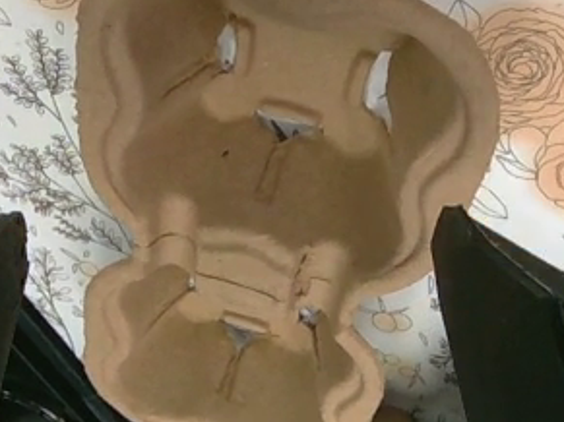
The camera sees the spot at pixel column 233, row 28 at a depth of 220 mm.
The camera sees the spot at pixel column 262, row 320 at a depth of 312 mm.
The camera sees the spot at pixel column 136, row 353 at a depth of 292 mm.
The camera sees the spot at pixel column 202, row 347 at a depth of 314 mm.
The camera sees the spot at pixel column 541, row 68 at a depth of 210 mm.
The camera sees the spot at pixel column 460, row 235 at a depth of 138 mm.
